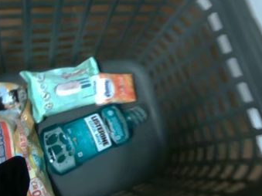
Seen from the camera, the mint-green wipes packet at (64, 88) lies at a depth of 410 mm.
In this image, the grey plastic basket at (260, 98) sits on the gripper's right.
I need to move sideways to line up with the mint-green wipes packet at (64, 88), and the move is 134 mm left.
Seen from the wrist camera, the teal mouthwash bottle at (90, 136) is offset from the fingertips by 88 mm left.
